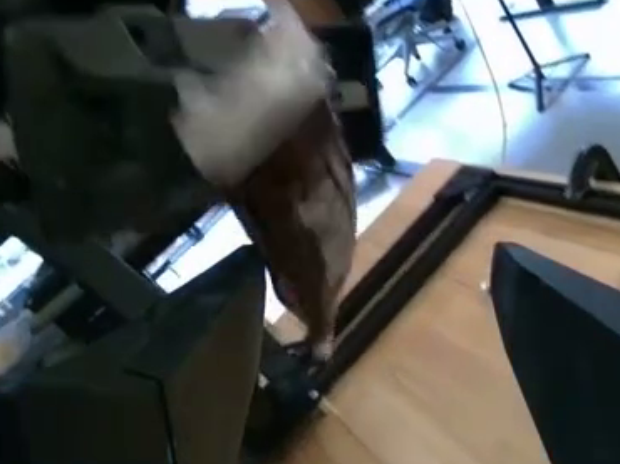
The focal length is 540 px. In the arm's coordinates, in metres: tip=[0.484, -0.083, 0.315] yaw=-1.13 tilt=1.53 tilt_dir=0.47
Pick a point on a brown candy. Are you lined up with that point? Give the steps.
Brown candy: at (299, 213)
Spot straight below the gripper: below the image
Offset right in the image ≈ -0.010 m
Offset up in the image ≈ 0.005 m
Image right, in the arm's axes = (cos(yaw), sin(yaw)) = (cos(-1.13), sin(-1.13)) = (0.427, -0.904)
Image up, in the arm's axes = (-sin(yaw), cos(yaw)) = (0.904, 0.427)
Move = offset right × image right + offset up × image up = -0.010 × (0.427, -0.904) + 0.005 × (0.904, 0.427) = (0.000, 0.011) m
Target = tip + move = (0.484, -0.083) + (0.000, 0.011) = (0.484, -0.072) m
Distance to move = √(0.000² + 0.011²) = 0.011 m
Lined up (within 0.02 m)? 0.011 < 0.02, so yes
